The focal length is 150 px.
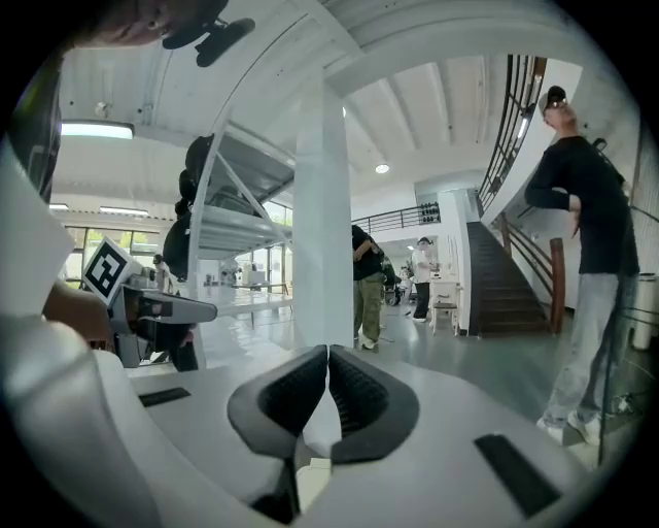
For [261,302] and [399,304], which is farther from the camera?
[399,304]

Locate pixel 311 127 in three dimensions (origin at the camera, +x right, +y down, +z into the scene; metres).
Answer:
(-0.117, -0.814, 0.739)

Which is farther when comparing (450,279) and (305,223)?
(450,279)

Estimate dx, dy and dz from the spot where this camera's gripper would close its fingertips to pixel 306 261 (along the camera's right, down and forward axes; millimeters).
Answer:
(-108, -65, 601)

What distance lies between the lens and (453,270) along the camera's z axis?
2601 mm

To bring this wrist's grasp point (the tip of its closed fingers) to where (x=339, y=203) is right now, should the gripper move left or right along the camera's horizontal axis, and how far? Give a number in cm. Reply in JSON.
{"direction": "right", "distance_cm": 4.9}

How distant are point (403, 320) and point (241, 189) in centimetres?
328.0

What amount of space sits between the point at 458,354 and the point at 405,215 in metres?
5.809

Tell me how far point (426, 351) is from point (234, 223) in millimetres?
2207

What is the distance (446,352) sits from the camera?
1405 mm

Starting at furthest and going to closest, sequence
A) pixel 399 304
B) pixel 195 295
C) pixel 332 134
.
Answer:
pixel 399 304
pixel 332 134
pixel 195 295

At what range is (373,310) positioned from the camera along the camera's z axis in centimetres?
178.6

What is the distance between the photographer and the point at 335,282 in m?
0.704

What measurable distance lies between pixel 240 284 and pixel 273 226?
2.360 m

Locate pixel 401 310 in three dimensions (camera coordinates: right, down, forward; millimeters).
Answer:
(1797, 1206, 3682)

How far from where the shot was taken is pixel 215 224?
702 millimetres

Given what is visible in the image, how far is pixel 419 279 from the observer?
281.8 cm

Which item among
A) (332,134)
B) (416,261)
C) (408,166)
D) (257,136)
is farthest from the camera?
(408,166)

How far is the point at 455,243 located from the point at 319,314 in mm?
2875

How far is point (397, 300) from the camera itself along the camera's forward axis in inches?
173.41

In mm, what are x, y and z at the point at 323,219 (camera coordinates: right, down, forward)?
(-32, -197, 662)

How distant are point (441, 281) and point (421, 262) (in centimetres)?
57.4

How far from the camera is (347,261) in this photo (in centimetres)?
79.7

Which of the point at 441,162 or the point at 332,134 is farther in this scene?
the point at 441,162

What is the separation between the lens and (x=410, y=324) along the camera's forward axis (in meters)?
2.557

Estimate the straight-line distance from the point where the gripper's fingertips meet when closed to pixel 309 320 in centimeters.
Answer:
61.9

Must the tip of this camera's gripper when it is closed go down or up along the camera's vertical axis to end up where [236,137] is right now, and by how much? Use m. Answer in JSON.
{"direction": "up", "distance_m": 0.694}
